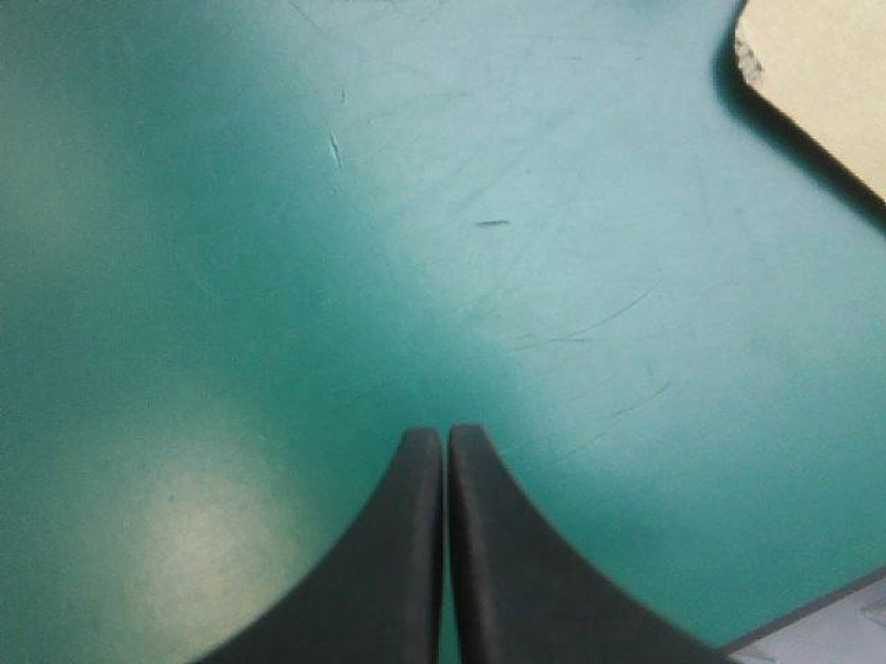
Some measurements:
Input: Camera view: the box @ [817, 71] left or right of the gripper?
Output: right
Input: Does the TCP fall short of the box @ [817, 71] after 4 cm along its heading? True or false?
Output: True
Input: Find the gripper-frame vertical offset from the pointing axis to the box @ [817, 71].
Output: Up: 6.3 cm
